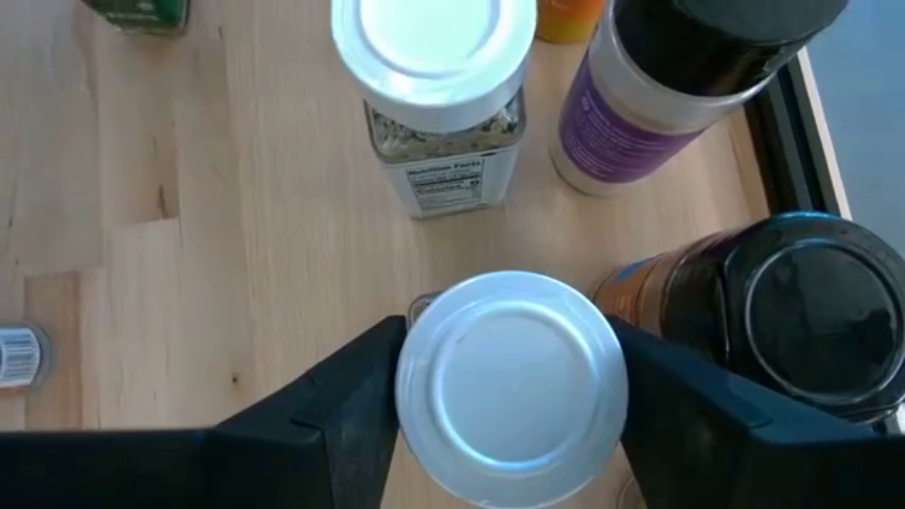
Query: How far is the white-capped jar at pixel (512, 389) from my fingertips? In cm, please. Reply in plain English.
Result: 2.8 centimetres, roughly.
